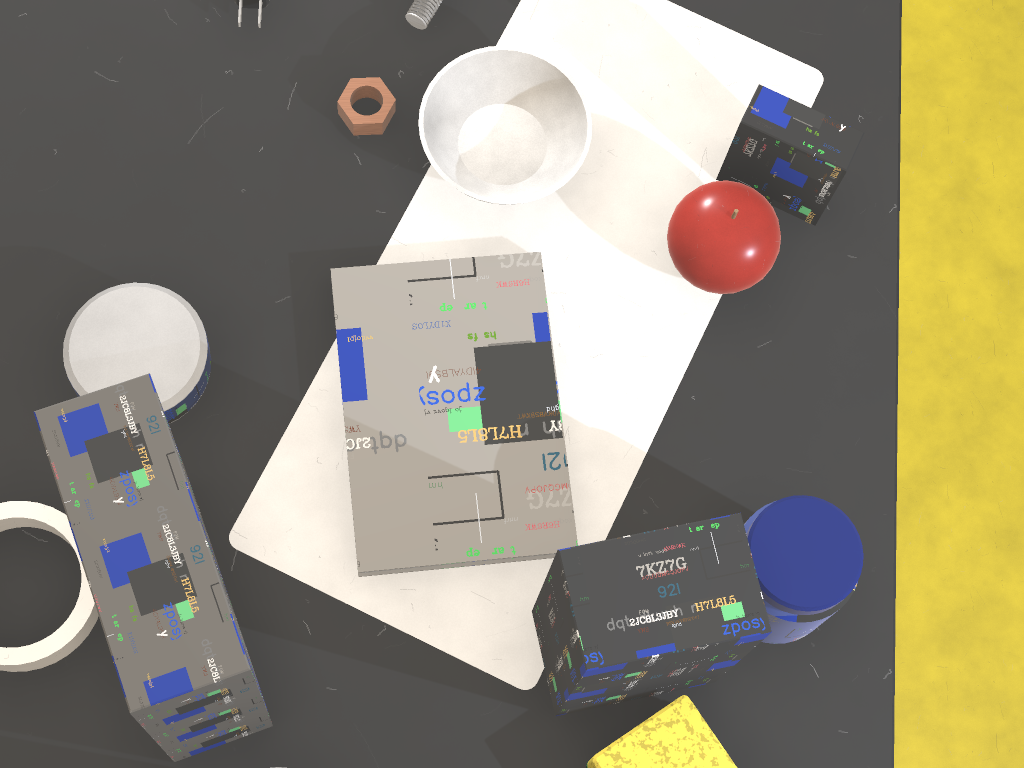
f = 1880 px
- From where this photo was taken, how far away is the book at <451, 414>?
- Approximately 113.5cm.
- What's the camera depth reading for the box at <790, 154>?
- About 113.5cm from the camera.
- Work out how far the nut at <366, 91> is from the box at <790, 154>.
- The distance is about 27.4cm.
